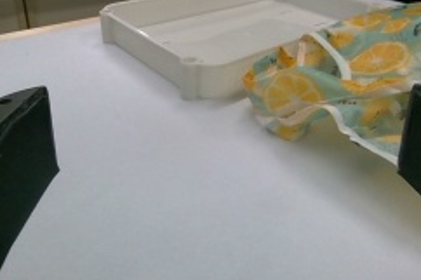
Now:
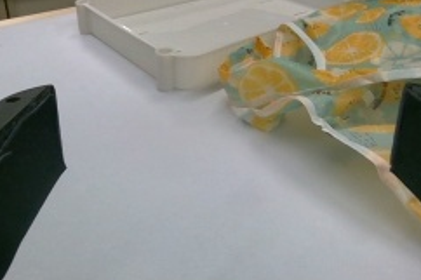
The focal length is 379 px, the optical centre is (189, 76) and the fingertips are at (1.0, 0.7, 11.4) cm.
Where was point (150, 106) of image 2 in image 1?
[173, 115]
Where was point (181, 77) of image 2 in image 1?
[206, 86]
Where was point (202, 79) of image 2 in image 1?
[227, 88]
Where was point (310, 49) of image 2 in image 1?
[334, 59]
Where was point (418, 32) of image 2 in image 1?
out of view
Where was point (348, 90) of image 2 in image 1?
[375, 99]
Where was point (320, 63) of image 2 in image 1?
[345, 73]
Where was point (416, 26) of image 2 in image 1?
out of view
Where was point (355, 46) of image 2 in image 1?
[380, 56]
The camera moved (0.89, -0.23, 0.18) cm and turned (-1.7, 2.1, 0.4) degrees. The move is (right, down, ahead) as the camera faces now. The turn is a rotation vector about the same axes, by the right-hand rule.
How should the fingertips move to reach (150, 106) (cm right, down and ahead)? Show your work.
Match in image 1: (173, 115)
Lens distortion: small
With the camera's turn undone = (173, 115) rotated by (1.7, -2.1, -0.4) degrees = (159, 104)
Parallax in x = 159 − 150 = 9 px, too small to triangulate
Depth by eye ≈ 32.3 cm
Right of the camera = (x − centre x) × depth ÷ focal length = (150 − 189) × 32.3 ÷ 379 = -3.3 cm
Down from the camera = (y − centre y) × depth ÷ focal length = (106 − 76) × 32.3 ÷ 379 = 2.6 cm
From the fingertips = (right, down, depth) − fingertips = (-3.3, 2.6, 32.3) − (1.0, 0.7, 11.4) = (-4.3, 1.9, 20.9) cm
Between the fingers? no
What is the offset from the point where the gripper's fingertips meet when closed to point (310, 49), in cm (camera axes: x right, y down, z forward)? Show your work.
Match in image 1: (334, 59)
Lens distortion: small
With the camera's turn undone = (334, 59) rotated by (1.7, -2.1, -0.4) degrees = (318, 47)
Parallax in x = 318 − 310 = 8 px, too small to triangulate
Depth by eye ≈ 32.1 cm
Right of the camera = (x − centre x) × depth ÷ focal length = (310 − 189) × 32.1 ÷ 379 = 10.2 cm
Down from the camera = (y − centre y) × depth ÷ focal length = (49 − 76) × 32.1 ÷ 379 = -2.3 cm
From the fingertips = (right, down, depth) − fingertips = (10.2, -2.3, 32.1) − (1.0, 0.7, 11.4) = (9.2, -3.0, 20.7) cm
Between the fingers? no
